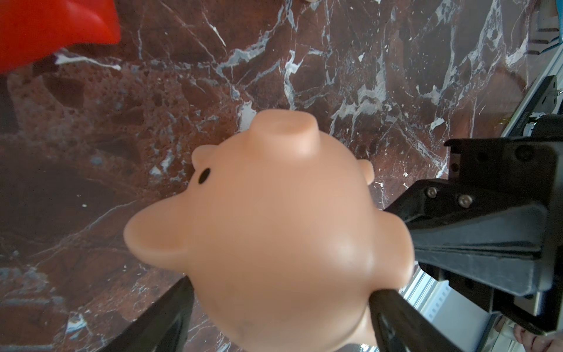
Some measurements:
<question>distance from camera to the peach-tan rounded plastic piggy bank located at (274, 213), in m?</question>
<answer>0.066 meters</answer>
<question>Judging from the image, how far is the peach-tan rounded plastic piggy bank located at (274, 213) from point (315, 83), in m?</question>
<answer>0.134 meters</answer>
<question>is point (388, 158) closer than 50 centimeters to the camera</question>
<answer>yes</answer>
